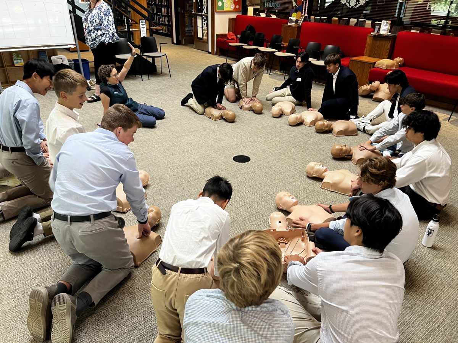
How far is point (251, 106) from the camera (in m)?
4.98
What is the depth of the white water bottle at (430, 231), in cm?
229.7
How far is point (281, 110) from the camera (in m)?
4.88
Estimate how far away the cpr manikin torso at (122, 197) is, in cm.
265.2
